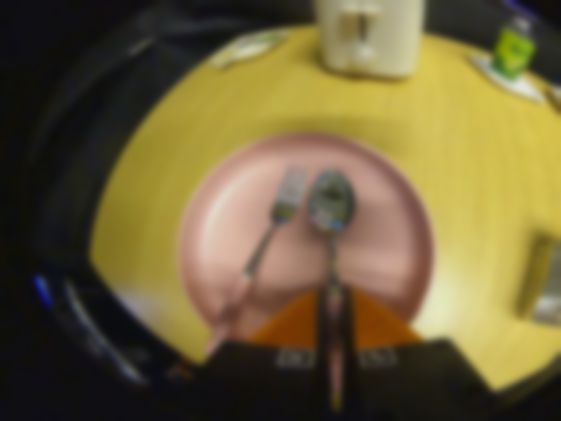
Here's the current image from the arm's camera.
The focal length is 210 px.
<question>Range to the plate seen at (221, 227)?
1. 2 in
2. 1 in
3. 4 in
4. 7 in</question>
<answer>4</answer>
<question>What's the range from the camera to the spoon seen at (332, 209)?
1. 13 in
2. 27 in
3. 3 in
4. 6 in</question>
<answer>4</answer>
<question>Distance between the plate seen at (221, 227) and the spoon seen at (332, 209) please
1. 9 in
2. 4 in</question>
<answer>2</answer>
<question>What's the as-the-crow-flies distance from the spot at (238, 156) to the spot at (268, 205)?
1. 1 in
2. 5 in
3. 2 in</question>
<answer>3</answer>
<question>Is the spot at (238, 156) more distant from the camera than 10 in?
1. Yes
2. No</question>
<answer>2</answer>
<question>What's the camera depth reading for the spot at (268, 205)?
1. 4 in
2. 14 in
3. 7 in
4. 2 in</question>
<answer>3</answer>
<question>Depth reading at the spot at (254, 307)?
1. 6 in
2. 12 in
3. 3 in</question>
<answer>1</answer>
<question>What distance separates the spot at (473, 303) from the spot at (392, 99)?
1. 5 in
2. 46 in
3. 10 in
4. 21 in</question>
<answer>3</answer>
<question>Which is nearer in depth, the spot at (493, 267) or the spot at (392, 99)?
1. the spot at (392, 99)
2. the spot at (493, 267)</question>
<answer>2</answer>
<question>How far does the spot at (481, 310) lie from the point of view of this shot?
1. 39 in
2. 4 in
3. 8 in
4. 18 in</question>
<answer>2</answer>
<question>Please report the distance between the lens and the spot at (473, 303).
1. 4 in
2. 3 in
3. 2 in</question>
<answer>1</answer>
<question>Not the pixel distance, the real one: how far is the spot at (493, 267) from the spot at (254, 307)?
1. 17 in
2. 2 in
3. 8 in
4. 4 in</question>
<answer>3</answer>
